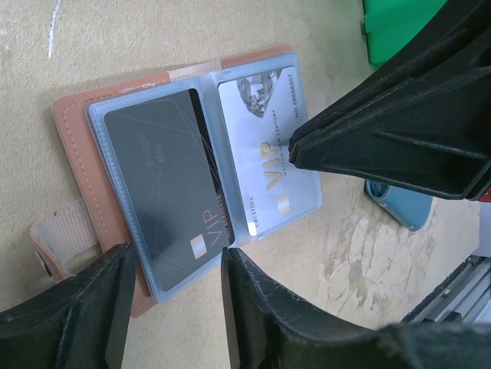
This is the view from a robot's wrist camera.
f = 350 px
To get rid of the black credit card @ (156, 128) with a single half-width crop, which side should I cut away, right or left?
left
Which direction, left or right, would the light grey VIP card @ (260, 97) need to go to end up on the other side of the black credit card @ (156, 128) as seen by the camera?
left
